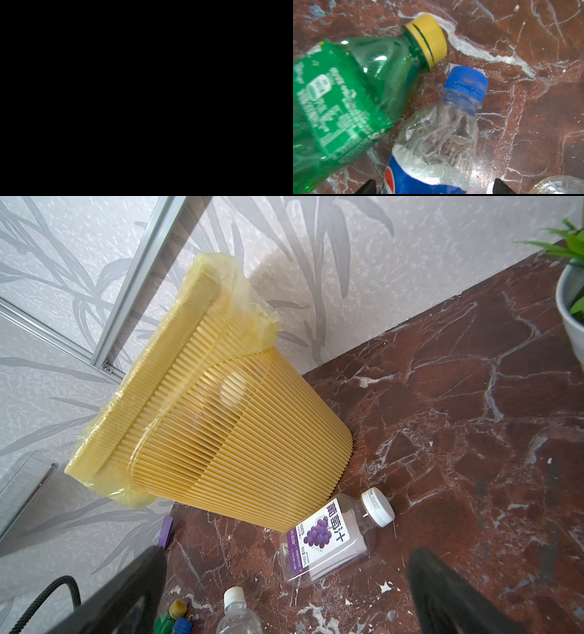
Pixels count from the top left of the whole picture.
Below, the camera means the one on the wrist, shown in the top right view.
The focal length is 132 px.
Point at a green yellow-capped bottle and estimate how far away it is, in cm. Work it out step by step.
Pixel: (328, 109)
Edges: (297, 60), (365, 150)
Apparent size = √((365 − 297)² + (150 − 60)²) = 113 px
Physical size ≈ 6.5 cm
Depth = focal length × physical size ÷ apparent size = 132 × 6.5 ÷ 113 = 7.6 cm
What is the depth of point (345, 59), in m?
0.081
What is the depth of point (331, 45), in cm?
8.1
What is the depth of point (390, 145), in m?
0.119
